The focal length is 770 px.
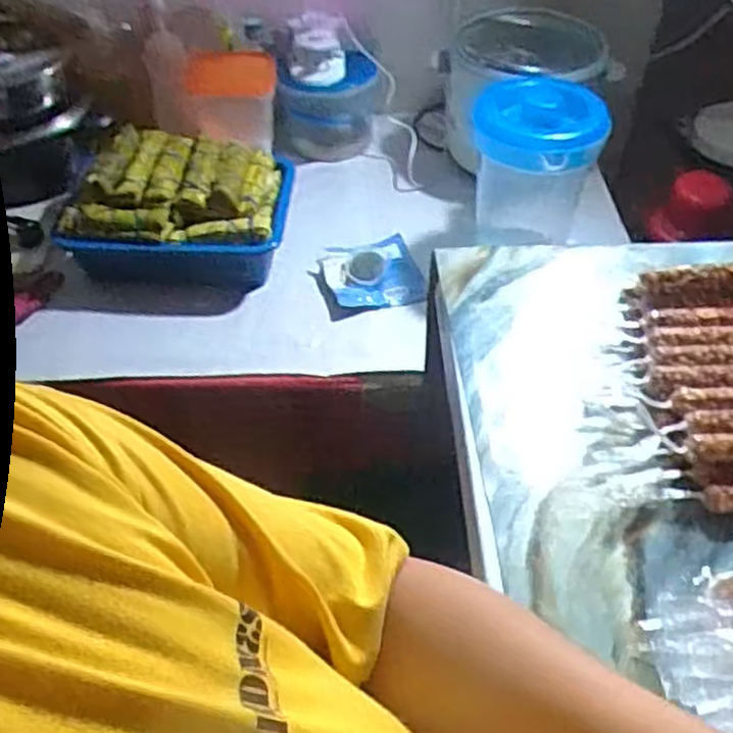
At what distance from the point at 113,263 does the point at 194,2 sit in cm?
41.8

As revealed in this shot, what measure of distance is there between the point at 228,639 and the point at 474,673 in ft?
0.434

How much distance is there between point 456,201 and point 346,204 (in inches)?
6.82

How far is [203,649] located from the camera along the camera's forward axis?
25.5 centimetres

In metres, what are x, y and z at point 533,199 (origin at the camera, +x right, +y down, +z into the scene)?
(0.263, -0.263, 1.219)

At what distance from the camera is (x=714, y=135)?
158.9 cm

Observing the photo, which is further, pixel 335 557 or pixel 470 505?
pixel 470 505

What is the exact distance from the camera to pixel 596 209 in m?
1.219

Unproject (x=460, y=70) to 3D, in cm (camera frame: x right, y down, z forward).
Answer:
(14.1, -44.0, 115.3)

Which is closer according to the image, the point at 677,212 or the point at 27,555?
the point at 27,555

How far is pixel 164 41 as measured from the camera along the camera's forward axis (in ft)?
3.860

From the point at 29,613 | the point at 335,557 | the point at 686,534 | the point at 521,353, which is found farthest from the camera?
the point at 521,353

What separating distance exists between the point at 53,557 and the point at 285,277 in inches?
34.61

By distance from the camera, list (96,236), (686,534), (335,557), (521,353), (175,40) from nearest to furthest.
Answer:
(335,557) < (686,534) < (521,353) < (96,236) < (175,40)

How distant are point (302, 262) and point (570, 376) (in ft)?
1.685

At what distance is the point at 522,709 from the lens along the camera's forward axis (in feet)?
1.076

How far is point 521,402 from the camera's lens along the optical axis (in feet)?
2.311

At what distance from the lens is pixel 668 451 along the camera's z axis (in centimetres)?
62.8

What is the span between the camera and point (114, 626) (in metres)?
0.238

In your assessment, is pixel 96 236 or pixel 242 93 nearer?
pixel 96 236

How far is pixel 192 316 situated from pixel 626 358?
1.865 ft

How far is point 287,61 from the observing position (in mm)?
1172

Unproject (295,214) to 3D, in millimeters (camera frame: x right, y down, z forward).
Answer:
(-110, -234, 1196)
